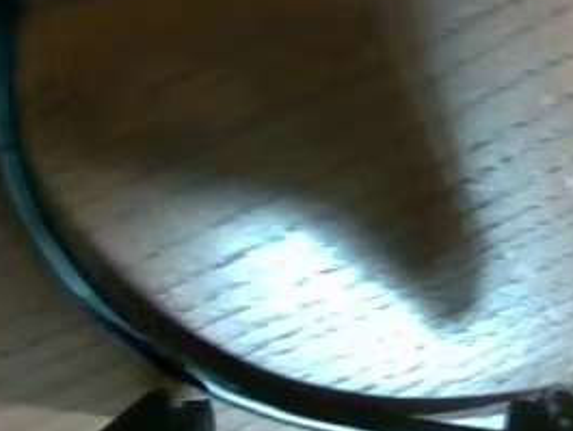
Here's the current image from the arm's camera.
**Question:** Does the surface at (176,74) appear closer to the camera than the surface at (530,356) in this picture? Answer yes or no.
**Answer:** yes

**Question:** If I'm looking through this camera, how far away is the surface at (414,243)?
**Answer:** 0.094 m

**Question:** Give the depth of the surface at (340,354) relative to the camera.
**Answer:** 0.103 m

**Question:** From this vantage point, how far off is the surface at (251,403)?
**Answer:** 0.104 m

